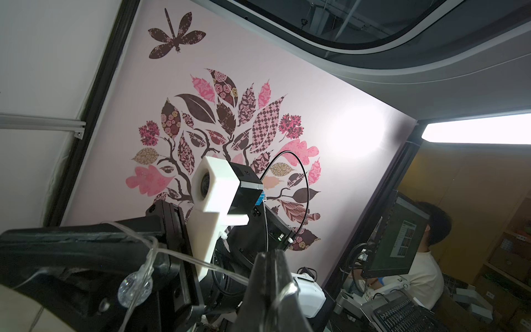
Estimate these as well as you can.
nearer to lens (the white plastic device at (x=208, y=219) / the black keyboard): white plastic device
